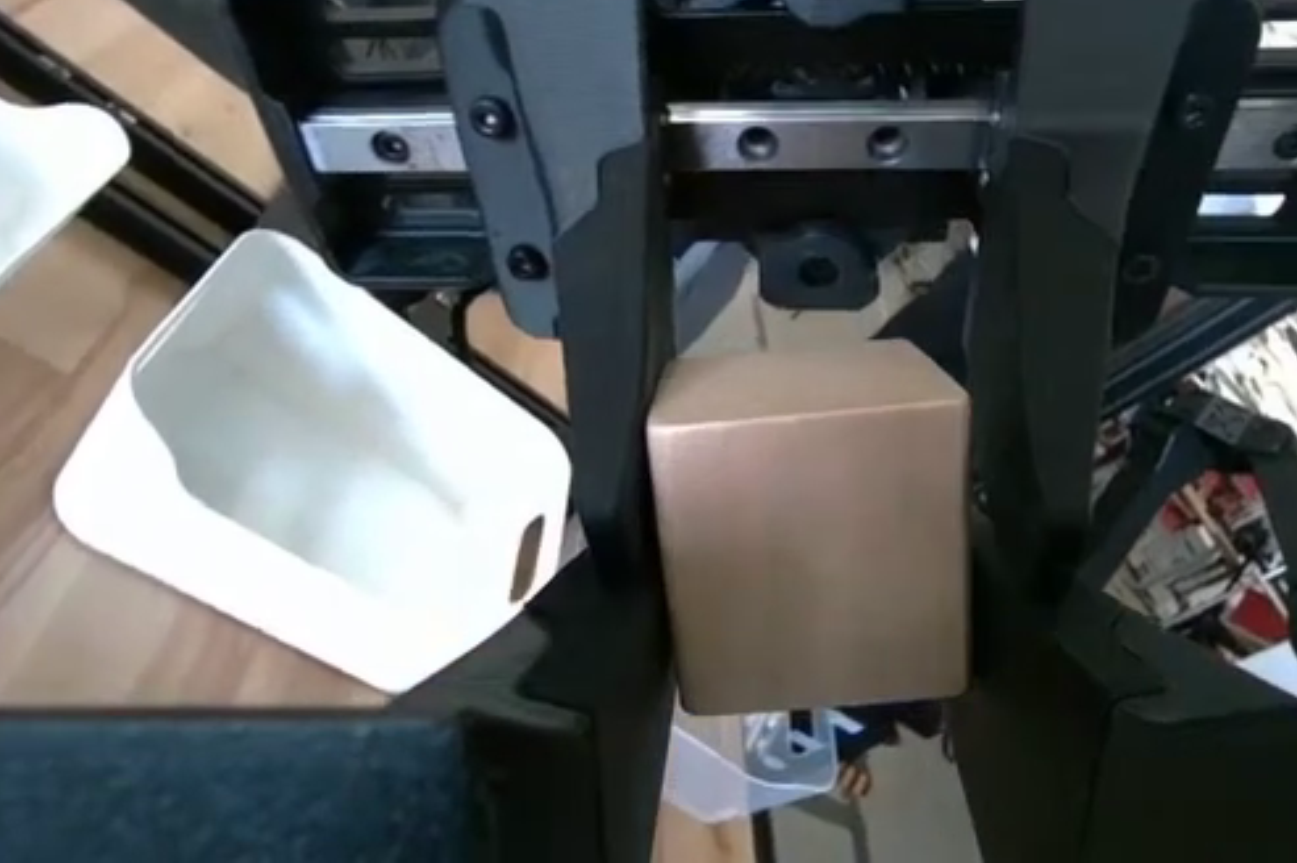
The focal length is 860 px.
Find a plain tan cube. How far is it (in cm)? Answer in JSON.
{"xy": [806, 440], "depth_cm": 8.4}
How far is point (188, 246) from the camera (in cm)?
43.6
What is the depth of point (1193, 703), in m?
0.059
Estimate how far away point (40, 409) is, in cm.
34.9
